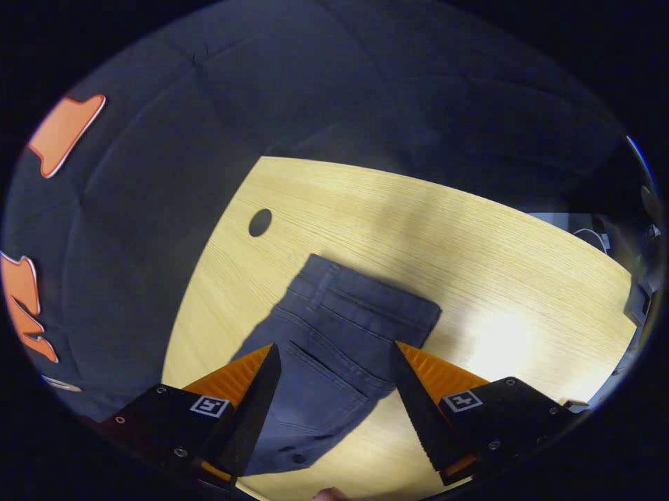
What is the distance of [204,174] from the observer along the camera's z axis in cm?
36.2

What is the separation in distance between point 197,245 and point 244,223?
13.6cm

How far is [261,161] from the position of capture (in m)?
0.46

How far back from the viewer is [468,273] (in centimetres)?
19.6

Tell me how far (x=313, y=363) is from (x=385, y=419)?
11.3 centimetres

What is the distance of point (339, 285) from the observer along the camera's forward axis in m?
0.25

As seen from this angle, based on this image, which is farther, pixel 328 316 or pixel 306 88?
pixel 306 88

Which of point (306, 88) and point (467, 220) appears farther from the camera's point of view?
point (306, 88)

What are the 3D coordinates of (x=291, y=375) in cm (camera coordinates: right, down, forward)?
(-5.0, 17.0, 22.8)

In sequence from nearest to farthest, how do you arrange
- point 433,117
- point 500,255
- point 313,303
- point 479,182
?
point 500,255
point 313,303
point 433,117
point 479,182

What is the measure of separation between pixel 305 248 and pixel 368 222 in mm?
93

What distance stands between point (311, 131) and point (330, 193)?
276 millimetres

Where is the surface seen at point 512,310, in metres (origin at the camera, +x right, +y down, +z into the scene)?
(0.173, 0.064, 0.159)

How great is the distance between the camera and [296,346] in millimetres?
243

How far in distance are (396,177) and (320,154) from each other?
1.088 ft

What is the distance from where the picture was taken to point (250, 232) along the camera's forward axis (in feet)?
1.23

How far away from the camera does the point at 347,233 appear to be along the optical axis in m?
0.28

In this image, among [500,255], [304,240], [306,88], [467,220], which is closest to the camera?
[500,255]

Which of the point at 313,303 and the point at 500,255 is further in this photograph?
the point at 313,303

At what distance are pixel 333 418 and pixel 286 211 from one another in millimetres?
337

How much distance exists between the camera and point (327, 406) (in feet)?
0.63

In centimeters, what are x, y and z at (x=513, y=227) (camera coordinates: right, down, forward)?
(19.3, -3.0, 18.5)

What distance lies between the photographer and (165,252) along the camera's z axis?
0.36 metres
